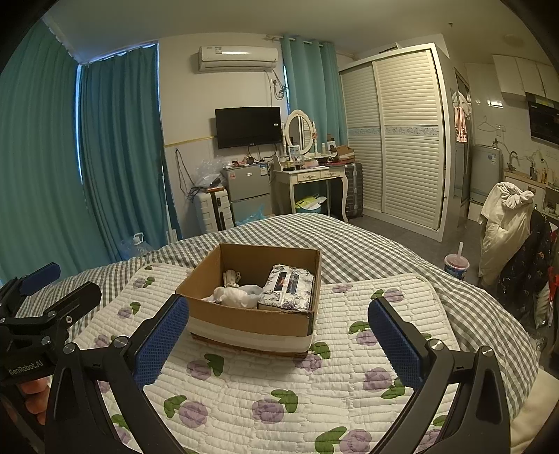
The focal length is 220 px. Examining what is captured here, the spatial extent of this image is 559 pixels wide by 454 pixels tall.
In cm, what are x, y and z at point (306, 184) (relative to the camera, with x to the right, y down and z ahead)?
(32.0, -56.8, 242.9)

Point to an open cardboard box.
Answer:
(244, 319)

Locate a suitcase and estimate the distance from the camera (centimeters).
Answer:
(212,211), 182.7 centimeters

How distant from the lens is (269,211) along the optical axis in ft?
7.060

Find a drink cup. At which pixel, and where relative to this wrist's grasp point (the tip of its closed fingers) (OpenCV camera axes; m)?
(456,265), offset (0.548, 0.062, 0.366)

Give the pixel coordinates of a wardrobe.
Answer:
(401, 139)

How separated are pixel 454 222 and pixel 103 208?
381.9 centimetres

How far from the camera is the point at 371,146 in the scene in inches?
91.55

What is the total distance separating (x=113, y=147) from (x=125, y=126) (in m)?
0.252

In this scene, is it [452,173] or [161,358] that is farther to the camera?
[452,173]

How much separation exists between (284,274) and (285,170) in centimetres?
197.0

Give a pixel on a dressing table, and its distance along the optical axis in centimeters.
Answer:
(311,178), 216.5 centimeters

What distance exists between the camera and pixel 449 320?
28.5 centimetres

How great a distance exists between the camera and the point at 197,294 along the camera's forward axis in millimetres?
371

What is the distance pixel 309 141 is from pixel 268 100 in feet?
2.298

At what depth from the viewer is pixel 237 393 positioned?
0.816ft

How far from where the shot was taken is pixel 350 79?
7.138 feet

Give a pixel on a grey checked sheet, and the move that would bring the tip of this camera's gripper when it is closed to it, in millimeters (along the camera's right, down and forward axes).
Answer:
(366, 251), offset (233, 10, 414)

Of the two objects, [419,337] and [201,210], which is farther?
[201,210]

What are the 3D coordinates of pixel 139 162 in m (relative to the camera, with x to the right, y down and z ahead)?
(-1.416, -0.732, 1.770)

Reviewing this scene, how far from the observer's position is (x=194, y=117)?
1844 millimetres

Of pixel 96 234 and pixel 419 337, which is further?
pixel 96 234

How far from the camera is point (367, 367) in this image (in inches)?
10.35
